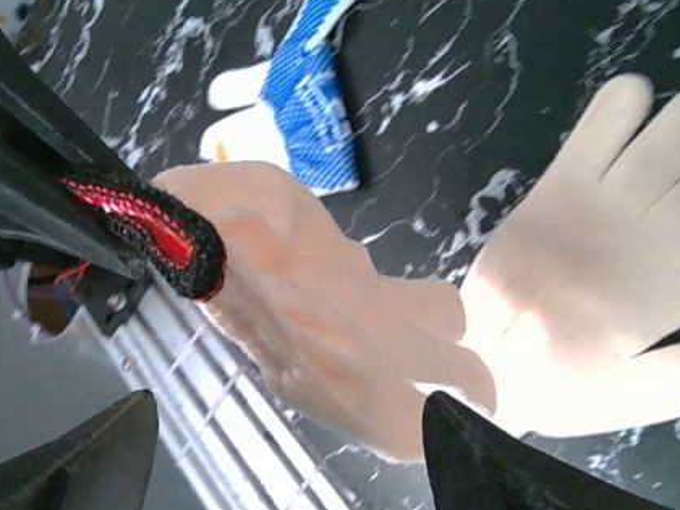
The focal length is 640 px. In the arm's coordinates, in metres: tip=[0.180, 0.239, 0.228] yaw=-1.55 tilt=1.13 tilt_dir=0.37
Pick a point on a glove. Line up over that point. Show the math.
Glove: pixel (625, 245)
Spot straight below the gripper: (307, 405)
Offset right in the picture: about 0.044 m
Offset up in the picture: about 0.077 m
Picture right, in the arm's axes = (cos(yaw), sin(yaw)) = (cos(-1.55), sin(-1.55)) = (0.021, -1.000)
Picture up, in the arm's axes = (-sin(yaw), cos(yaw)) = (1.000, 0.021)
Move = offset right * picture right + offset up * picture up = 0.044 * (0.021, -1.000) + 0.077 * (1.000, 0.021) = (0.078, -0.042) m
Goal = tip + move = (0.180, 0.239) + (0.078, -0.042) = (0.258, 0.197) m
Length of the move = sqrt(0.078^2 + (-0.042)^2) = 0.089 m
Lined up already (within 0.02 m)? 0.089 >= 0.02, so no
